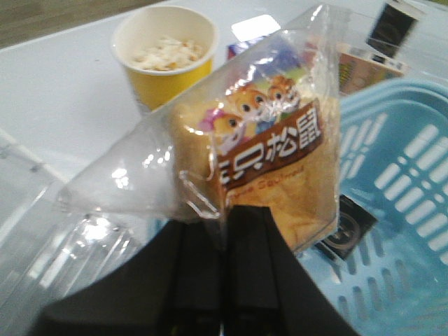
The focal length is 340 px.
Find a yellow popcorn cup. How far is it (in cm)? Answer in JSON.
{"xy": [152, 22], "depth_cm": 41.9}
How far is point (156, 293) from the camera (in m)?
0.070
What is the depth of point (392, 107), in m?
0.358
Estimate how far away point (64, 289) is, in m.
0.416
